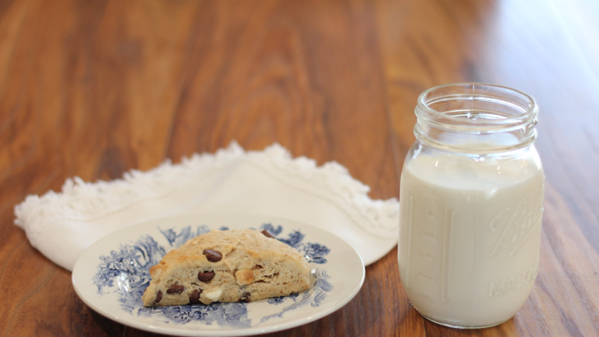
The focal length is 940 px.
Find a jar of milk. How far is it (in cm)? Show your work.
Pixel: (472, 204)
Edge pixels: (464, 325), (477, 83)
Size in pixels = sqrt((477 - 464)**2 + (325 - 83)**2) = 242 px
Actual size ~ 12.7 cm
Depth = focal length * actual size / size in pixels = 940 * 12.7 / 242 = 49.3 cm
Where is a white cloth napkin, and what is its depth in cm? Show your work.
Pixel: (213, 193)
Edge pixels: (17, 209), (392, 199)
Size in pixels = sqrt((392 - 17)**2 + (209 - 199)**2) = 375 px
Actual size ~ 26.5 cm
Depth = focal length * actual size / size in pixels = 940 * 26.5 / 375 = 66.4 cm
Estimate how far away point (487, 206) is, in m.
0.478
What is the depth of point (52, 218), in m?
0.623
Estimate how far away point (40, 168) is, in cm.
73.2
